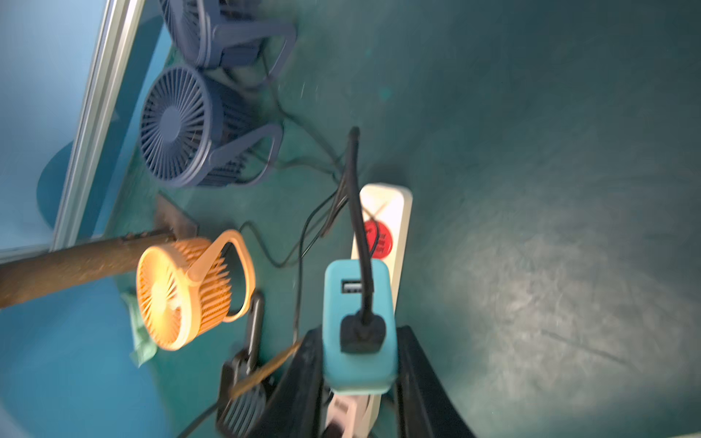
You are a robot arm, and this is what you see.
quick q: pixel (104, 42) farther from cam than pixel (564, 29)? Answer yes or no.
yes
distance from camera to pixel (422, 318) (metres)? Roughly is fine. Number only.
0.25
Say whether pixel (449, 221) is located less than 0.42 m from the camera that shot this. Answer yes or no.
yes
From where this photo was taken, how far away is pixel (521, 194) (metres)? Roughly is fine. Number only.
0.20
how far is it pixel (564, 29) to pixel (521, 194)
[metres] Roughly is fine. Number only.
0.12
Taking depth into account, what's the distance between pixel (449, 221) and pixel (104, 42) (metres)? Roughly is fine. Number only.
0.57
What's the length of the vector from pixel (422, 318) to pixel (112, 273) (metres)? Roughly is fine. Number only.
0.49
